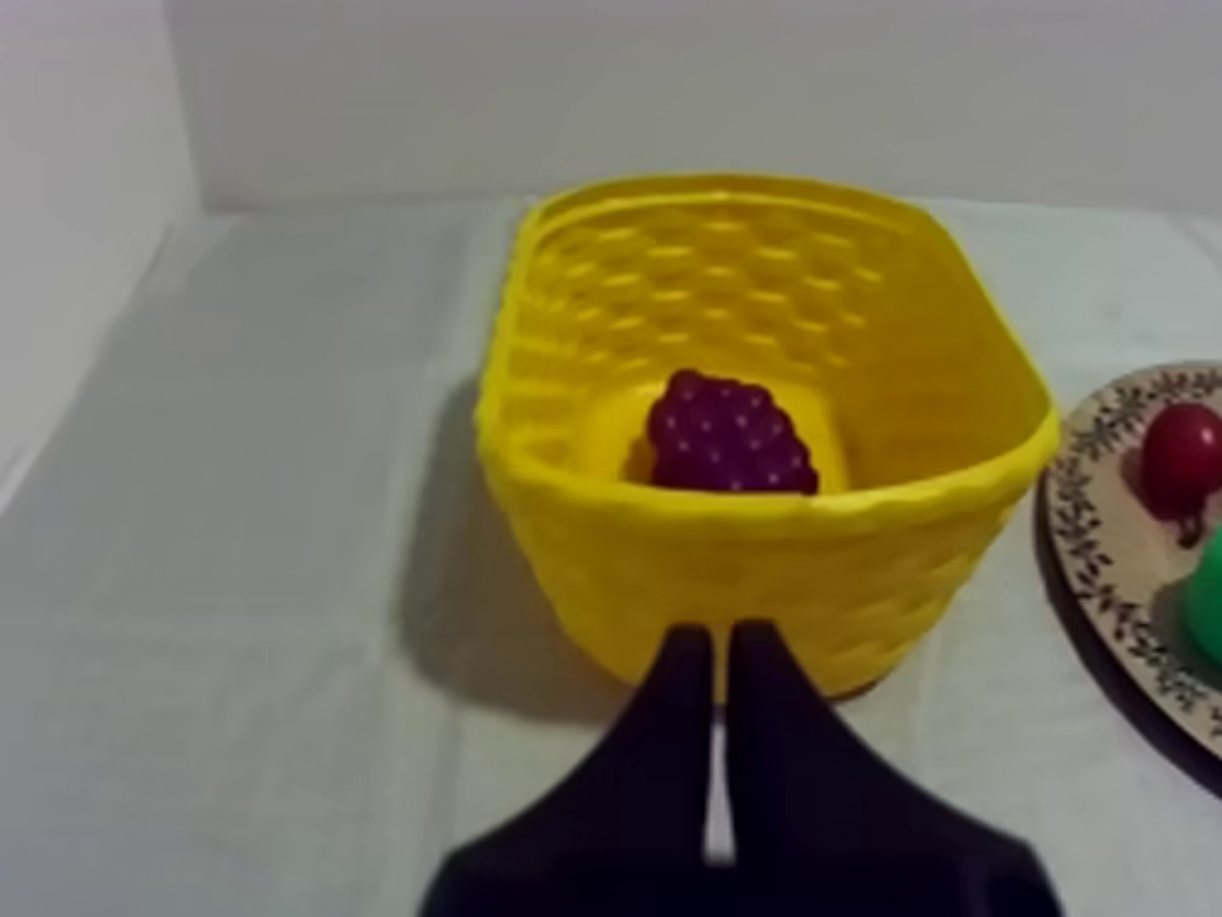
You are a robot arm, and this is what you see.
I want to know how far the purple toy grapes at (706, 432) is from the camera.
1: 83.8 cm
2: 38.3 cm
2
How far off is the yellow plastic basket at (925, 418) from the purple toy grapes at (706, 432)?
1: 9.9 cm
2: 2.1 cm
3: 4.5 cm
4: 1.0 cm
1
